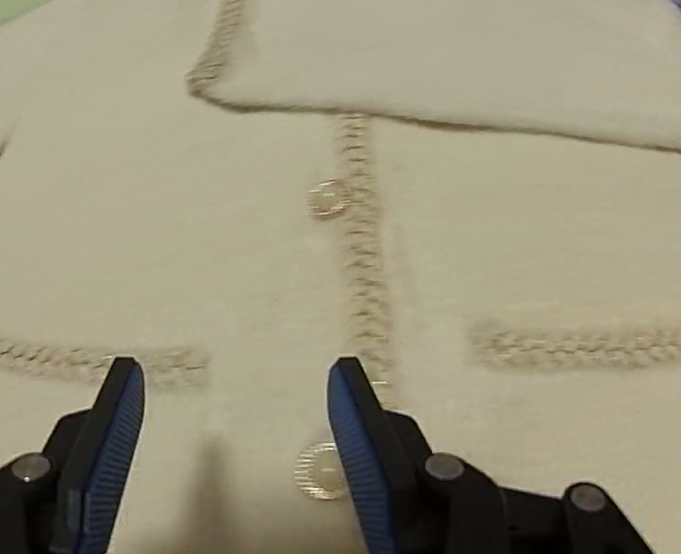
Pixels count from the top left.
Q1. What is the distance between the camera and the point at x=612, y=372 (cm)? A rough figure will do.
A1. 19 cm.

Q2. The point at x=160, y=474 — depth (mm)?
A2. 183 mm.

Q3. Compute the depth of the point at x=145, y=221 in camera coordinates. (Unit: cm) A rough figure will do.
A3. 26 cm.

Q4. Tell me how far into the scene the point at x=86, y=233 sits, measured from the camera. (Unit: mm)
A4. 255 mm.

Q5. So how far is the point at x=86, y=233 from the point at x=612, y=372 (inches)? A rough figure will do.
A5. 11 in.

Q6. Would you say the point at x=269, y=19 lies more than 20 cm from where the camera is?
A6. Yes.

